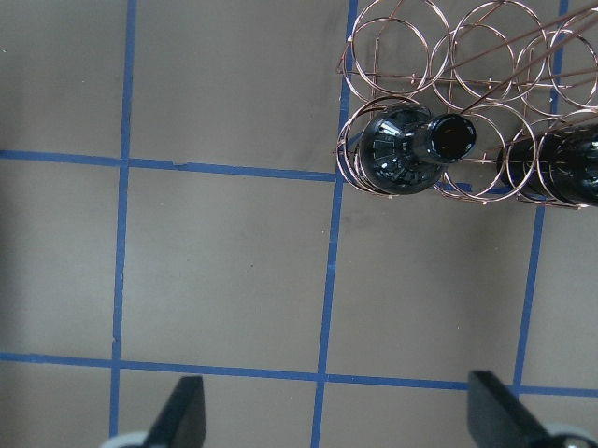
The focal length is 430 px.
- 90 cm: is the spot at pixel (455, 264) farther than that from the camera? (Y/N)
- N
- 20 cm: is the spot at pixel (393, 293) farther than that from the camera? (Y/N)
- Y
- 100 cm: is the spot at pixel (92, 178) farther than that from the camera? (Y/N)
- N
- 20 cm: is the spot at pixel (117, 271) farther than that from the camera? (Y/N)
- Y
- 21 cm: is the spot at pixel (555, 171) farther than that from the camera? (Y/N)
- Y
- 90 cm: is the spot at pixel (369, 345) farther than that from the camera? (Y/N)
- N
